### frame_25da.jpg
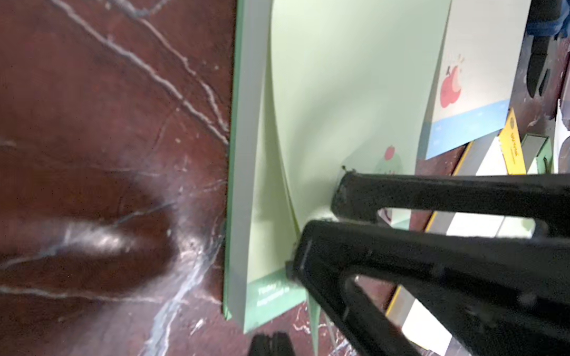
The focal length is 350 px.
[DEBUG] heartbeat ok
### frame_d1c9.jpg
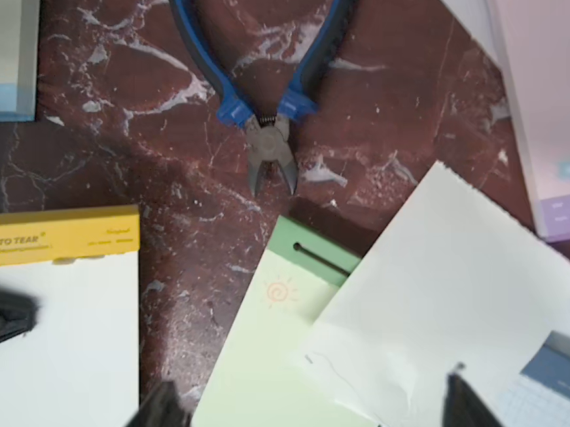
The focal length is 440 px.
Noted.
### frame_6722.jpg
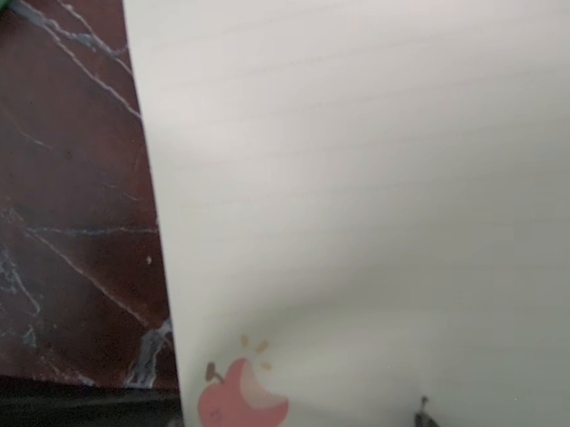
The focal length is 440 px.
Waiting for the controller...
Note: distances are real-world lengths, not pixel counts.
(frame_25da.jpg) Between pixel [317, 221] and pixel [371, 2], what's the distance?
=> Straight line: 6.7 centimeters.
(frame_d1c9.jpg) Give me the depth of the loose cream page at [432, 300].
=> It's roughly 22.4 centimeters from the lens.
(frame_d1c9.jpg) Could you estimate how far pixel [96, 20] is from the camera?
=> Maybe 28.6 centimeters.
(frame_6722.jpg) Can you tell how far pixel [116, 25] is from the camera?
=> About 11.6 centimeters.
